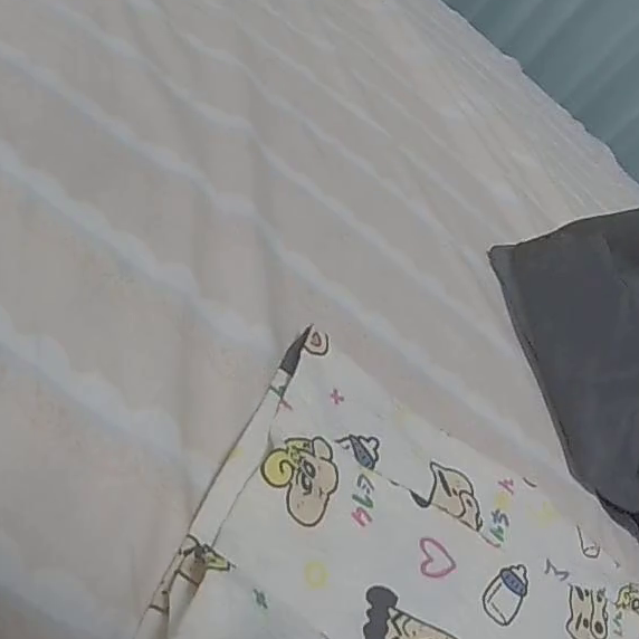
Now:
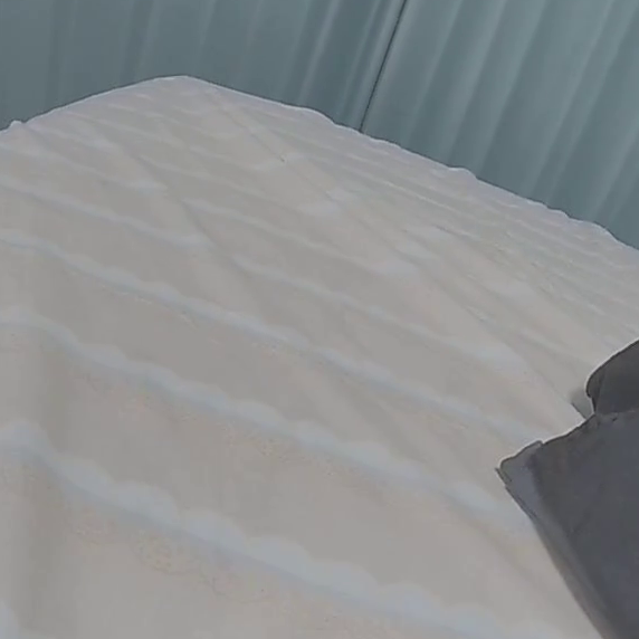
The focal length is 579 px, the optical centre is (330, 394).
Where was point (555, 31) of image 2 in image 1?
out of view
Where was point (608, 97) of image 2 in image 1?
out of view
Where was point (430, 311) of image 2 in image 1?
[467, 150]
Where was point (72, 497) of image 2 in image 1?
[269, 166]
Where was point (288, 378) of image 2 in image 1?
[379, 152]
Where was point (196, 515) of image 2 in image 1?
[331, 199]
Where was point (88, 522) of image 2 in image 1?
[279, 180]
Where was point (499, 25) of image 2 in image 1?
out of view
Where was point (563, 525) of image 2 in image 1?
[519, 285]
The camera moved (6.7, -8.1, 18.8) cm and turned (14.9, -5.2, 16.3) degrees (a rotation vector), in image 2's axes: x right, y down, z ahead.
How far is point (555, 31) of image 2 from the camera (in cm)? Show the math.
Same point in image 1: out of view, so can't triangulate
Depth ≈ 102.7 cm
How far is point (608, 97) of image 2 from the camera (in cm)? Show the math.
Same point in image 1: out of view, so can't triangulate
Depth ≈ 109.1 cm
